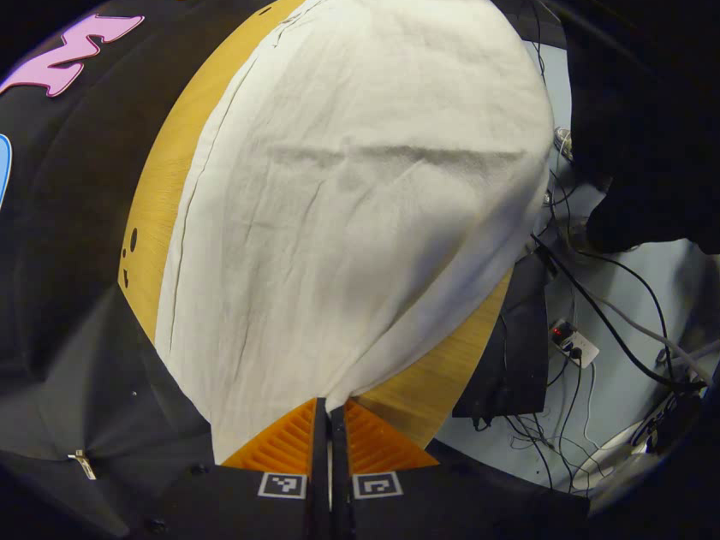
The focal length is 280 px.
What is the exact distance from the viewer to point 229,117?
24.8 cm

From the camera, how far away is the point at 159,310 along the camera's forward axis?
0.297m

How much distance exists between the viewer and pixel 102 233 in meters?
0.428

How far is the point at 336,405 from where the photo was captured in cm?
12.8

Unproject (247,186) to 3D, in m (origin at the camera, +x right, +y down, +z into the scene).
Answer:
(-0.078, -0.069, 0.175)

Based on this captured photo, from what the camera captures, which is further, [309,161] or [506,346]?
[506,346]

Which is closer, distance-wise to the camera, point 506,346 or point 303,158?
point 303,158

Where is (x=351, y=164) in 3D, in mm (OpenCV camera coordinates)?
(-4, -70, 151)

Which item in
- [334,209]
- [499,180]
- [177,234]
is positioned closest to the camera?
[499,180]

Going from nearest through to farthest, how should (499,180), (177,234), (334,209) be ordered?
1. (499,180)
2. (334,209)
3. (177,234)

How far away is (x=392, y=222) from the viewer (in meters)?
0.139

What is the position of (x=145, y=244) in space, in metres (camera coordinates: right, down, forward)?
(-0.383, -0.058, 0.380)

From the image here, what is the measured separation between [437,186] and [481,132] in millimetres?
44

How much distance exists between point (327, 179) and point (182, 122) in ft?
1.551

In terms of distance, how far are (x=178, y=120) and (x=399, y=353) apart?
633 mm

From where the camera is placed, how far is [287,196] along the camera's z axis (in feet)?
0.553

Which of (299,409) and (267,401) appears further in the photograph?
(267,401)

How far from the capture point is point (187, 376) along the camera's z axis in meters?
0.236

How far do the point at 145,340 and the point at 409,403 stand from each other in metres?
0.705

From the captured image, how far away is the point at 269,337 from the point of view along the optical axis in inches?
6.57

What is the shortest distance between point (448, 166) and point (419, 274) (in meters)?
0.064

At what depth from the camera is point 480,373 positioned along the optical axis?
37.2cm

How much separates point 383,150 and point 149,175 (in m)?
0.585
